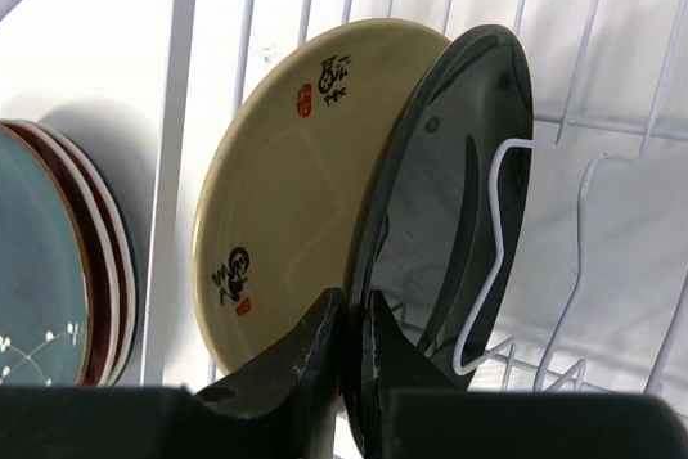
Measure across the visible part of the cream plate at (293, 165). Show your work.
Actual size ≈ 11.4 cm
Edges: (218, 366), (364, 21)
Size in pixels = √((364 - 218)² + (366 - 21)²) = 375 px
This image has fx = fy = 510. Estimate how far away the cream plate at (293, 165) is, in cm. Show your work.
Distance from the camera = focal length · actual size / size in pixels = 510 · 11.4 / 375 = 15.5 cm
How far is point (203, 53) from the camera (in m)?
0.313
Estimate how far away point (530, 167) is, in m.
0.223
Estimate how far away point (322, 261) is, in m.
0.175
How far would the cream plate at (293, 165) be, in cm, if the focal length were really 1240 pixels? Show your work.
Distance from the camera = focal length · actual size / size in pixels = 1240 · 11.4 / 375 = 37.7 cm
